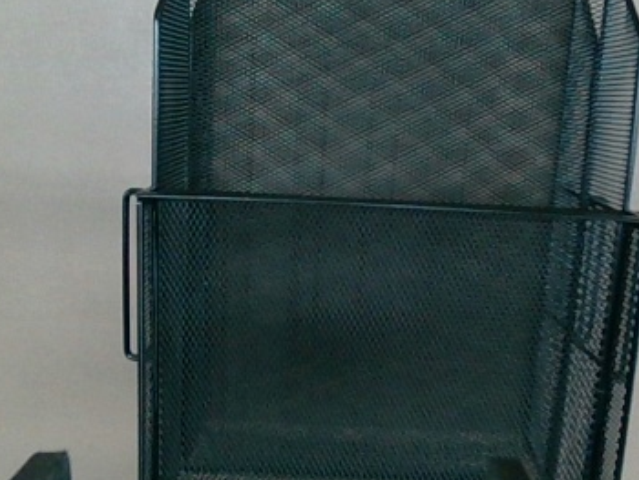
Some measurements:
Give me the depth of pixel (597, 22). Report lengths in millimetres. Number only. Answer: 408
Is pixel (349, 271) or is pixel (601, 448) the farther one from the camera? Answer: pixel (349, 271)
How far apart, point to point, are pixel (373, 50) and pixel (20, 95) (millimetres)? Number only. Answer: 239
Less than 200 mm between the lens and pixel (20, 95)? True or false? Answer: false
